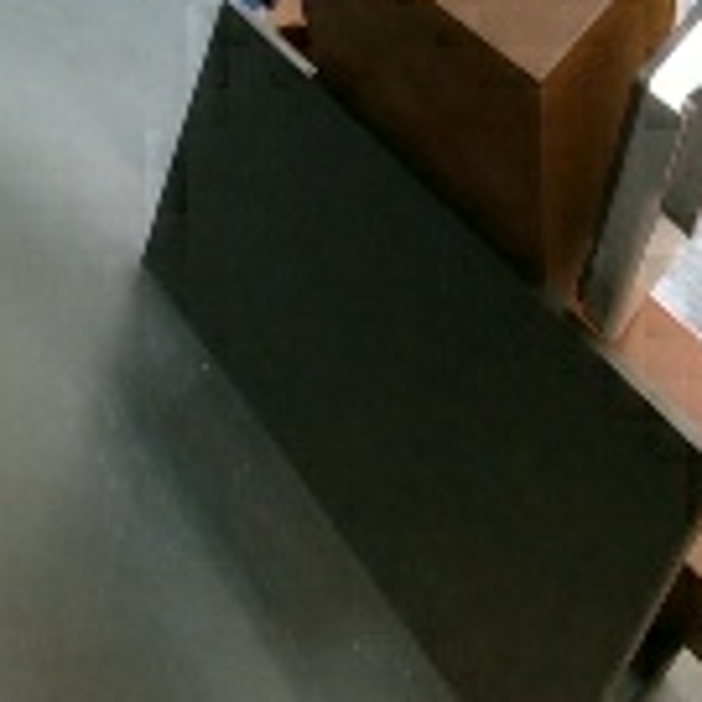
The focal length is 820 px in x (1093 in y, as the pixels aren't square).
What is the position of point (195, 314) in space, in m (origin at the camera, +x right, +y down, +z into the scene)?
(-0.033, -0.006, 0.176)

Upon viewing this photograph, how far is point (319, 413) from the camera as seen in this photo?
153 millimetres

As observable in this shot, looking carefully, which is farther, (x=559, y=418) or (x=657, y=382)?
(x=657, y=382)

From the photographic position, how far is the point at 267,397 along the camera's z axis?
0.16 m

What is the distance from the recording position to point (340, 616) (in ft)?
0.44

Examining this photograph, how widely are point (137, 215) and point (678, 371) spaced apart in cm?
12.8

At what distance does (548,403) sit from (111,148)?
14.6 cm

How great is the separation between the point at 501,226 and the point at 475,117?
0.02m

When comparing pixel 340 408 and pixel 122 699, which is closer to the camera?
pixel 122 699

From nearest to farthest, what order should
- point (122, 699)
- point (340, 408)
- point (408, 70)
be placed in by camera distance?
1. point (122, 699)
2. point (408, 70)
3. point (340, 408)

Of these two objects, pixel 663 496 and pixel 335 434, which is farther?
pixel 335 434

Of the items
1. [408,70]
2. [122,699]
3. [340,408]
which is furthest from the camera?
[340,408]

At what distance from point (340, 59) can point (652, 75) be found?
64 millimetres

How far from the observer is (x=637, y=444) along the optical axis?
4.54 inches

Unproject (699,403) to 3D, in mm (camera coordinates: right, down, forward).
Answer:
(67, 7, 154)

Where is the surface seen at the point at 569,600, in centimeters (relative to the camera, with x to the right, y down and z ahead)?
(3.3, 2.8, 12.3)

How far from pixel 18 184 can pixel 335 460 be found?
89 millimetres

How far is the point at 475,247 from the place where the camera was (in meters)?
0.13

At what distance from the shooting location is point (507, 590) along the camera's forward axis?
12.9 cm

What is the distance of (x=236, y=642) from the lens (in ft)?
0.39

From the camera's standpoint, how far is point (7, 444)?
0.12 metres

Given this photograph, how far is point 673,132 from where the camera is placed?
9.5 cm
